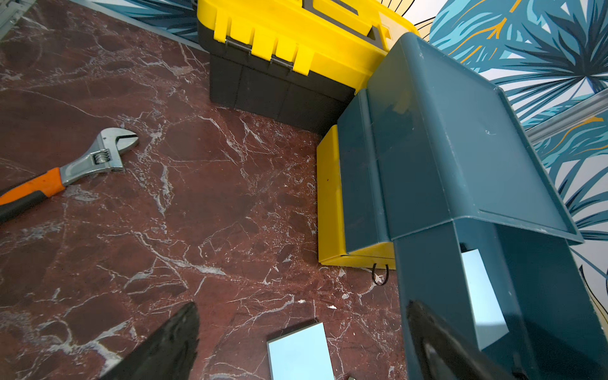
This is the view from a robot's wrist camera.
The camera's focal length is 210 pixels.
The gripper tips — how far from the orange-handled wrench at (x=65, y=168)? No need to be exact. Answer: Around 32cm to the orange-handled wrench at (x=65, y=168).
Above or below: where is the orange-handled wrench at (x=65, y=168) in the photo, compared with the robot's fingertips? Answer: The orange-handled wrench at (x=65, y=168) appears above the robot's fingertips in the photo.
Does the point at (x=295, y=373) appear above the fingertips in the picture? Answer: No.
